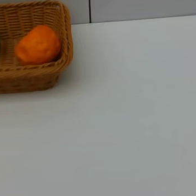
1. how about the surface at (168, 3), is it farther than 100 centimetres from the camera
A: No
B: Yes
A
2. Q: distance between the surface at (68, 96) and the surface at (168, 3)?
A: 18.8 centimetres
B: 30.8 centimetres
B
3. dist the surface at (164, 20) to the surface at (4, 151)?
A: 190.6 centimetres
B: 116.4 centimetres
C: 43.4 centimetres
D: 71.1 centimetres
C
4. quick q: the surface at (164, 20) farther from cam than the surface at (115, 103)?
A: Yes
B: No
A
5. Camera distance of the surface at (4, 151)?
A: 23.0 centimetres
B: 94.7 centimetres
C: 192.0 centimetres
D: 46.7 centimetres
D
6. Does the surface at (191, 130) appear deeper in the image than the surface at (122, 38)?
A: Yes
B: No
B
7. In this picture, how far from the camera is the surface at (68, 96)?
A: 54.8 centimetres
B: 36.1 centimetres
A
